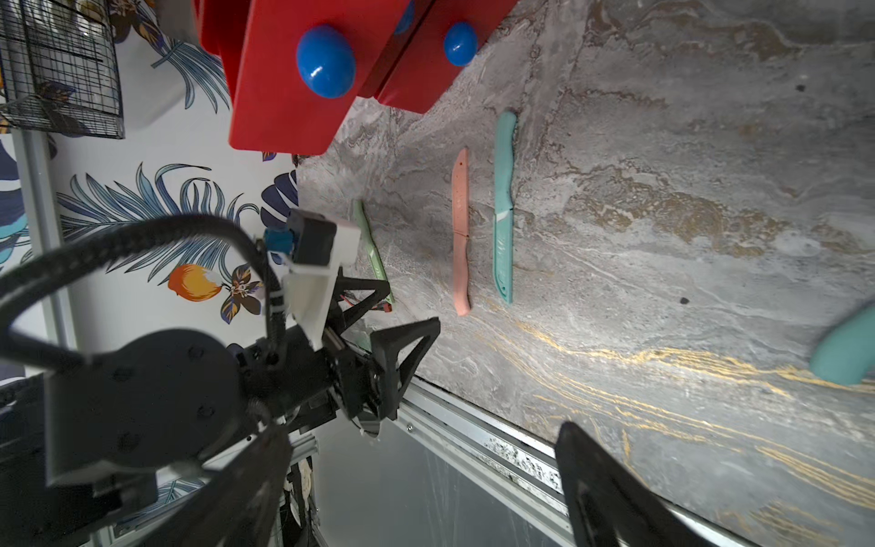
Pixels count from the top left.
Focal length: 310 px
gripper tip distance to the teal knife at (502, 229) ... 23.6 centimeters
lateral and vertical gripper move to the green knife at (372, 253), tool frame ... 8.5 centimeters to the left, then 10.7 centimeters down
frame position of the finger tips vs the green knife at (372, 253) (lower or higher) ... lower
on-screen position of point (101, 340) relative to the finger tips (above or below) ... above
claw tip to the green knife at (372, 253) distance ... 39.9 centimeters
